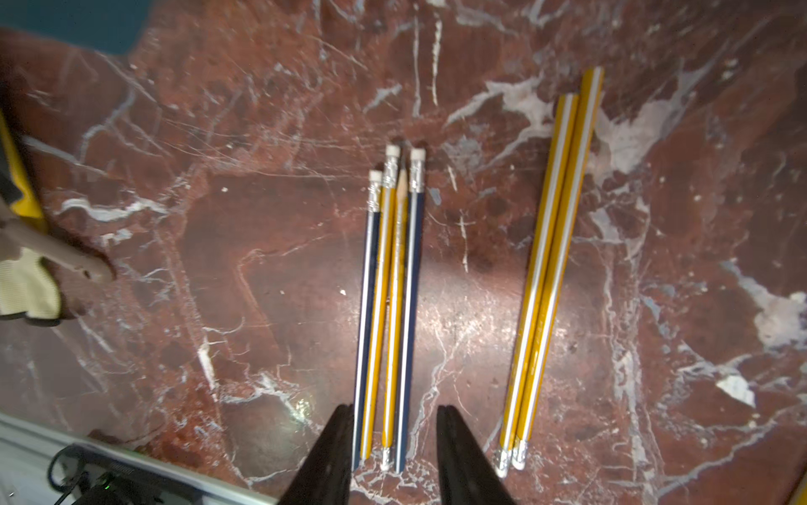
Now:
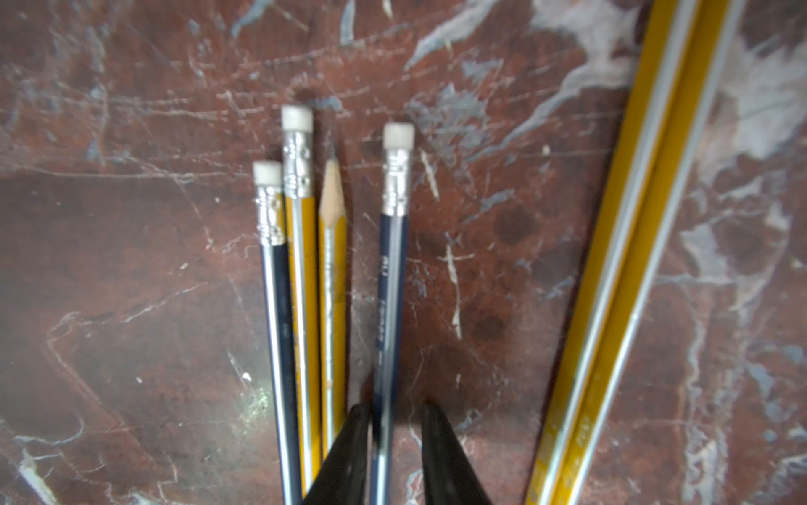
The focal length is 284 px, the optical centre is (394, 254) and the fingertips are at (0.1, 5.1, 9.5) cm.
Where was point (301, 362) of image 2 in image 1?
[378, 280]
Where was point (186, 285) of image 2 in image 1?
[319, 235]
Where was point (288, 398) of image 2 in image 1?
[369, 303]
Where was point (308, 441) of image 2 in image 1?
[376, 332]
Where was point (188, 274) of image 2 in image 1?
[321, 228]
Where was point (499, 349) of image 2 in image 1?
[489, 280]
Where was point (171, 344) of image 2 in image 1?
[304, 270]
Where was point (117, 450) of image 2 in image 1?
[259, 340]
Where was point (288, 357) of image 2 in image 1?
[373, 278]
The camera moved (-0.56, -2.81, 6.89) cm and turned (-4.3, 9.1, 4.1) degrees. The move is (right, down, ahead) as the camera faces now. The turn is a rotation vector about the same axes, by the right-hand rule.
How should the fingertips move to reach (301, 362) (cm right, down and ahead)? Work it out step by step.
Match in image 1: (378, 280)
Lens distortion: small
Corrected for the turn = (378, 280) rotated by (4.3, -9.1, -4.1) degrees = (333, 262)
Parallax in y = 262 - 362 = -100 px
Pixels from centre = 262 - 254 = 8 px
Depth = (focal length * move down - pixels from centre * move ahead) / parallax = (284 * (-2.81) - 8 * 6.89) / (-100) = (-798.04 - 55.12) / (-100) = -853.16 / (-100) = 8.5 cm
Right of the camera ~ -2.8 cm
Down from the camera ~ 3.0 cm
Offset = (right, down, depth) - fingertips = (-2.8, 3.0, 8.5) - (0.1, 5.1, 9.5) = (-2.9, -2.1, -1.0) cm
Is that point where the fingertips would close? no
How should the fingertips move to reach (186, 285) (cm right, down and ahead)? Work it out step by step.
Match in image 1: (319, 235)
Lens distortion: small
Corrected for the turn = (319, 235) rotated by (4.3, -9.1, -4.1) degrees = (265, 219)
Parallax in x = 265 - 186 = 79 px
Pixels from centre = 265 - 394 = -129 px
Depth = (focal length * move right - pixels from centre * move ahead) / parallax = (284 * (-0.56) - (-129) * 6.89) / 79 = (-159.04 - (-888.81)) / 79 = 729.77 / 79 = 9.2 cm
Right of the camera = (x - centre x) * depth / focal length = (186 - 394) * 9.2 / 284 = -6.7 cm
Down from the camera = (y - centre y) * depth / focal length = (285 - 254) * 9.2 / 284 = 1.0 cm
Offset = (right, down, depth) - fingertips = (-6.7, 1.0, 9.2) - (0.1, 5.1, 9.5) = (-6.8, -4.1, -0.3) cm
Is that point where the fingertips would close? no
